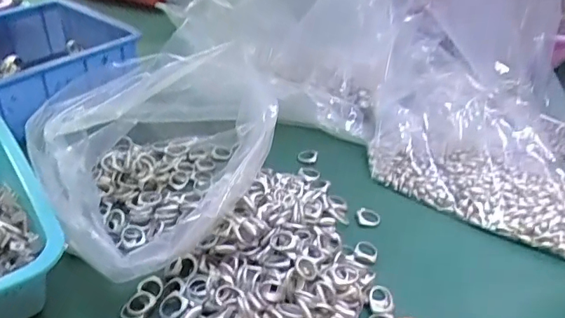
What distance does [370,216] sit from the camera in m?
0.489

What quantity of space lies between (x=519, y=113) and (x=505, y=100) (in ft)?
0.064

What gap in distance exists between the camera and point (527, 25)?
48.7 centimetres

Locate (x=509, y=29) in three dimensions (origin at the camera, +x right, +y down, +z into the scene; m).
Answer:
(0.223, -0.128, 0.483)

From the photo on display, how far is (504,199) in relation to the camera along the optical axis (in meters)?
0.479

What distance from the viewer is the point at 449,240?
47.5cm

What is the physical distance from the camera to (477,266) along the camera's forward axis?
0.459 m

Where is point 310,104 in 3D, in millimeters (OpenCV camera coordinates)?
(34, -66, 593)

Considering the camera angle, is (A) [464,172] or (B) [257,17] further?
(B) [257,17]

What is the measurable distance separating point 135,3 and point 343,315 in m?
0.820

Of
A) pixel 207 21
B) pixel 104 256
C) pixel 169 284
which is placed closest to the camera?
pixel 104 256

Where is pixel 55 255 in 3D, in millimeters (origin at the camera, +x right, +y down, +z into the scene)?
(-166, 70, 359)

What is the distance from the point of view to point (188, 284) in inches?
16.09

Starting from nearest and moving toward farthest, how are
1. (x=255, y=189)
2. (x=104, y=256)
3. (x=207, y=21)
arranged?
(x=104, y=256), (x=255, y=189), (x=207, y=21)

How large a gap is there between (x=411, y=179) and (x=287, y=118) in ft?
0.578

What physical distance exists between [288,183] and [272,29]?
0.300m

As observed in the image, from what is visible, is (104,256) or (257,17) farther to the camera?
(257,17)

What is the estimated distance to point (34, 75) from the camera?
57.3 centimetres

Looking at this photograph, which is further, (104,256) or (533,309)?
(533,309)

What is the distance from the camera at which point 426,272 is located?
46.9 centimetres

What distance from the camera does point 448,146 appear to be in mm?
531

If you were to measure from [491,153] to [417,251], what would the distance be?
0.138 m

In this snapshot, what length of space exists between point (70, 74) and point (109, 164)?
164 mm
